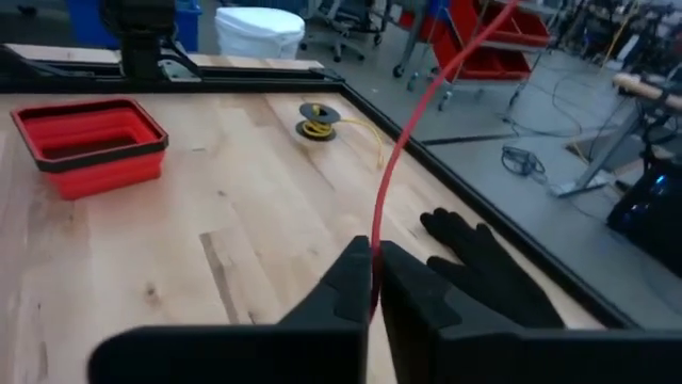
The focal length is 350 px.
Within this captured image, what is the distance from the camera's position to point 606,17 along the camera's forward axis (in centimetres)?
458.4

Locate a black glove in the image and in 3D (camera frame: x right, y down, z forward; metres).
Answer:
(481,266), at (0.152, 0.080, 0.379)

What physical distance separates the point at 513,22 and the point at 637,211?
1848mm

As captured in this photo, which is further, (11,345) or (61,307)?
(61,307)

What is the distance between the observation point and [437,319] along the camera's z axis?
6.1cm

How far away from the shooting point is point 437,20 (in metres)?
3.04

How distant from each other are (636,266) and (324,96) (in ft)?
6.66

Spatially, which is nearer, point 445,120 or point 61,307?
point 61,307

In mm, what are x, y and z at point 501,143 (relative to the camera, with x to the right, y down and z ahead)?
(1259, -398, 2731)

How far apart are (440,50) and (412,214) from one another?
118.28 inches

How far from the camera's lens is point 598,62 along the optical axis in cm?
476.9

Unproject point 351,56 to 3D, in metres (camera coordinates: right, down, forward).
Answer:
(0.089, -1.473, 3.688)

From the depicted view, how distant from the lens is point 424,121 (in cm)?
273.3

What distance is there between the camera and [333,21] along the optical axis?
338.7cm

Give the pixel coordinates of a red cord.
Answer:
(375,251)

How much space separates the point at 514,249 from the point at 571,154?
3015mm

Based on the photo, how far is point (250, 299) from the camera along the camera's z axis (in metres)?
0.30

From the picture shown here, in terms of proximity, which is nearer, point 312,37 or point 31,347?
point 31,347

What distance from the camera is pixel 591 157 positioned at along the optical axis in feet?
9.37

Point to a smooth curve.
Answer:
(427,96)
